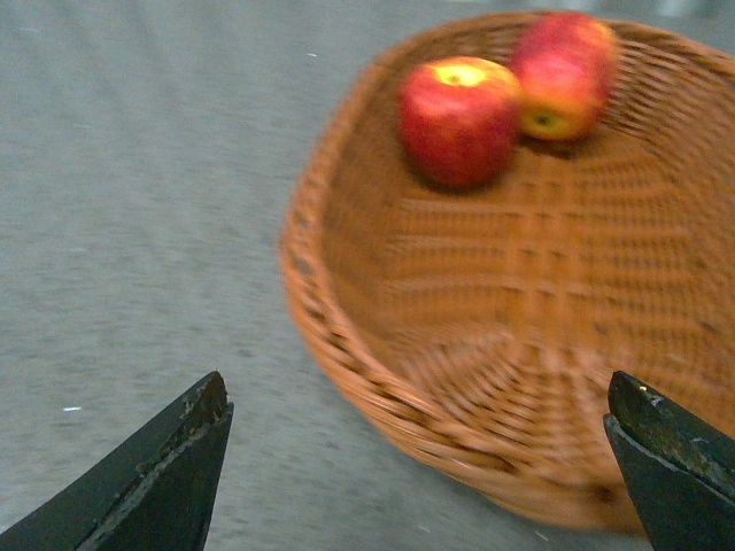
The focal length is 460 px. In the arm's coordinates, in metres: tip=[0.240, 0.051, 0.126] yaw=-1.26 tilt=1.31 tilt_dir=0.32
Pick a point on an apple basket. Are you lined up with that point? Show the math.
Apple basket: pixel (473, 318)
Going straight down, the gripper lands at: (397, 530)
Gap right in the picture ≈ 0.041 m
Gap up in the picture ≈ 0.092 m
Picture right, in the arm's axes = (cos(yaw), sin(yaw)) = (cos(-1.26), sin(-1.26)) = (0.306, -0.952)
Picture up, in the arm's axes = (-sin(yaw), cos(yaw)) = (0.952, 0.306)
Move = gap right × picture right + gap up × picture up = 0.041 × (0.306, -0.952) + 0.092 × (0.952, 0.306) = (0.100, -0.011) m
Goal = tip + move = (0.240, 0.051) + (0.100, -0.011) = (0.340, 0.040) m
Length of the move = √(0.100² + (-0.011)²) = 0.101 m
Lined up (within 0.02 m)? 0.101 ≥ 0.02, so no
